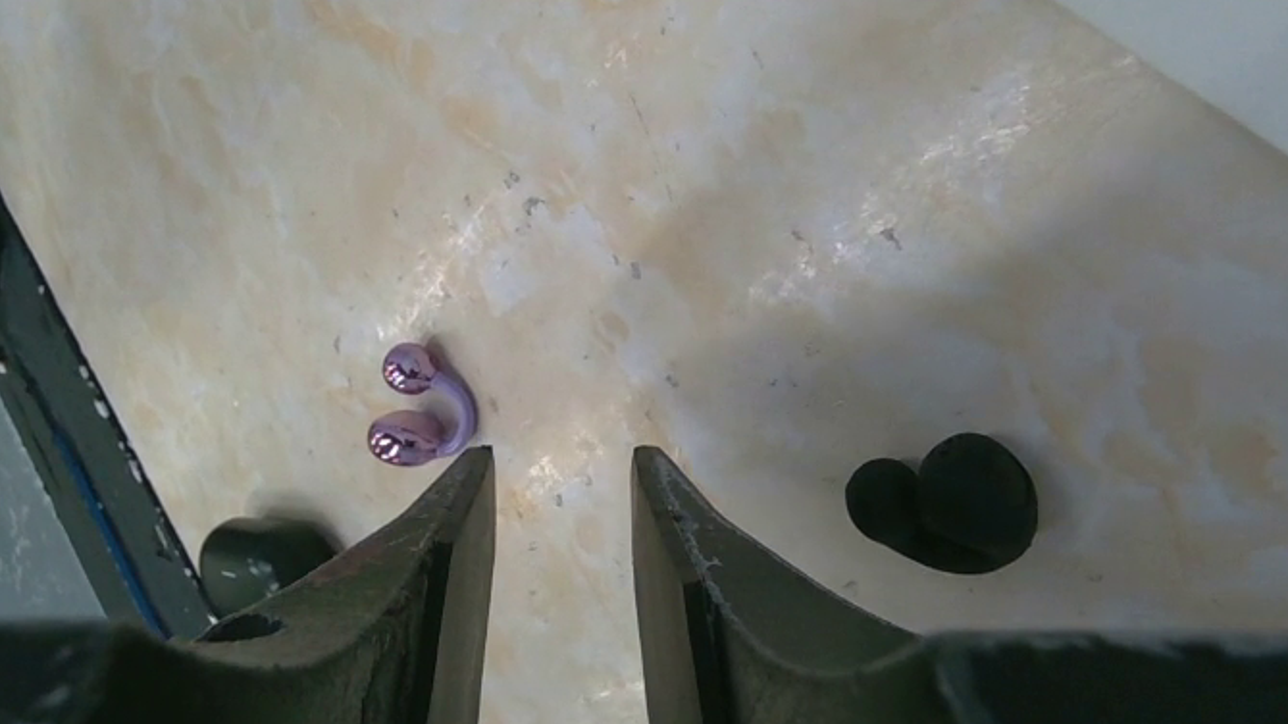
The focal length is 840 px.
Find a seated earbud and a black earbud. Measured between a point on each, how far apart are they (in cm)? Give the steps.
Seated earbud: pixel (412, 438), depth ≈ 20.1 cm
Black earbud: pixel (950, 515), depth ≈ 12.3 cm
Gap in the image plane ≈ 9.6 cm
Depth gap = 20.1 - 12.3 = 7.8 cm
Total distance = sqrt(gap in the image plane^2 + depth gap^2) = sqrt(9.6^2 + 7.8^2) = 12.4 cm
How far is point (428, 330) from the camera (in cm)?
20.5
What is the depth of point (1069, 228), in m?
0.111
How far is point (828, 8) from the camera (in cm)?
12.3
